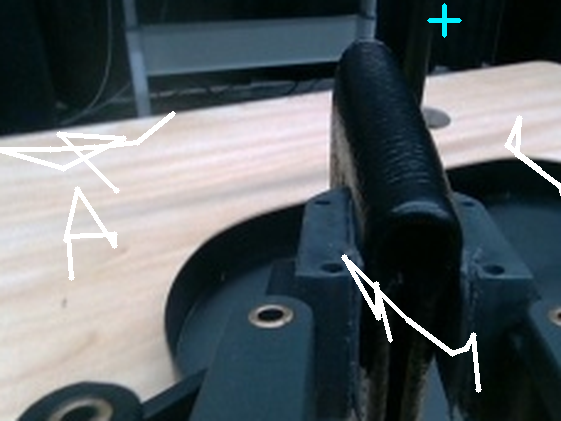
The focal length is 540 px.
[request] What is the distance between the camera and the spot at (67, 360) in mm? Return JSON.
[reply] {"value_mm": 252}
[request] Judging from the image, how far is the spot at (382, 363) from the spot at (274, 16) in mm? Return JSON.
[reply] {"value_mm": 1944}
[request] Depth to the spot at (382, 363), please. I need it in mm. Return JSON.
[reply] {"value_mm": 87}
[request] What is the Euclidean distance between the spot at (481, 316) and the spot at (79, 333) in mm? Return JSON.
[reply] {"value_mm": 232}
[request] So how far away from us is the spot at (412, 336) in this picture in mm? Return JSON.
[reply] {"value_mm": 84}
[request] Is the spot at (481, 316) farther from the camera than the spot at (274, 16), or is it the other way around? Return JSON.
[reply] {"value": "spot at (274, 16)"}
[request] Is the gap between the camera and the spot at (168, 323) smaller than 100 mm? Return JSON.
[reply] {"value": false}
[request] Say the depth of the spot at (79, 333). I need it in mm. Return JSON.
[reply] {"value_mm": 266}
